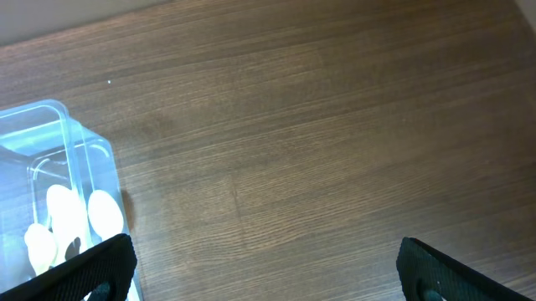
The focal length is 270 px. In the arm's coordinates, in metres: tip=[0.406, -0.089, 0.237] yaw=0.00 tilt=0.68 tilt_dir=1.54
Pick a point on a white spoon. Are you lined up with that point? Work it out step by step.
White spoon: pixel (39, 241)
Where the gripper would land if lowered straight down: (261, 227)
Offset right in the picture ≈ -0.257 m
Offset up in the picture ≈ -0.019 m
Picture right, in the arm's axes = (cos(yaw), sin(yaw)) = (cos(0.00), sin(0.00)) = (1.000, 0.000)
Picture up, in the arm's axes = (-sin(yaw), cos(yaw)) = (0.000, 1.000)
Move = offset right · picture right + offset up · picture up = -0.257 · (1.000, 0.000) + (-0.019) · (0.000, 1.000) = (-0.257, -0.019) m
Goal = tip + move = (0.406, -0.089) + (-0.257, -0.019) = (0.149, -0.108) m
Length of the move = √((-0.257)² + (-0.019)²) = 0.258 m
Lined up (within 0.02 m)? 0.258 ≥ 0.02, so no
